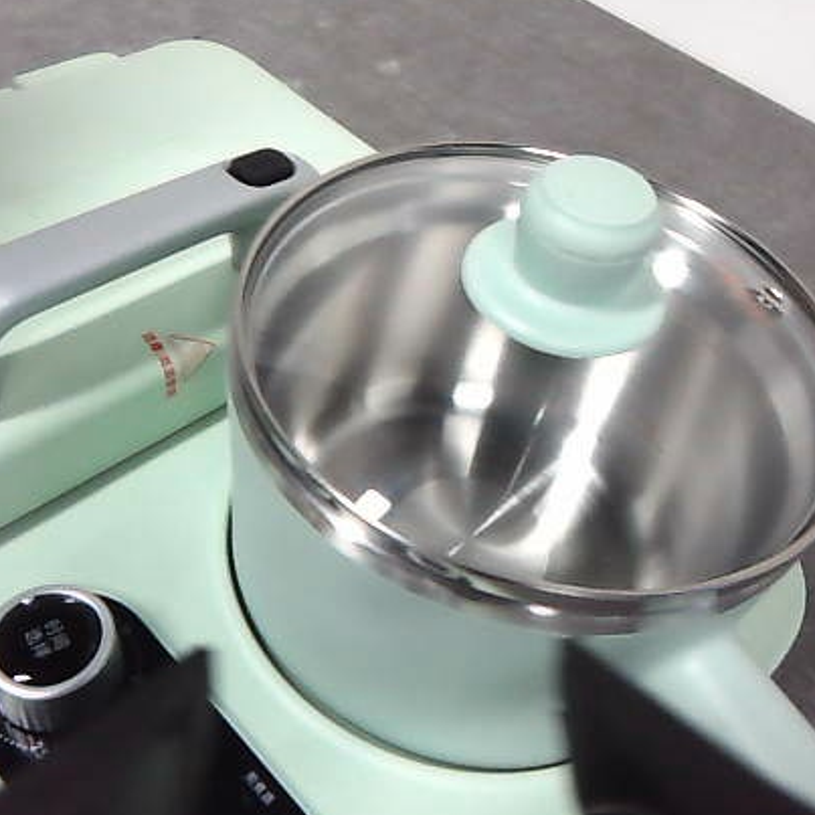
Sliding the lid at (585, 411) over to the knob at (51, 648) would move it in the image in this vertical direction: down.
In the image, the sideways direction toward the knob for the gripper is left.
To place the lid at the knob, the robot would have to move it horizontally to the left in the image.
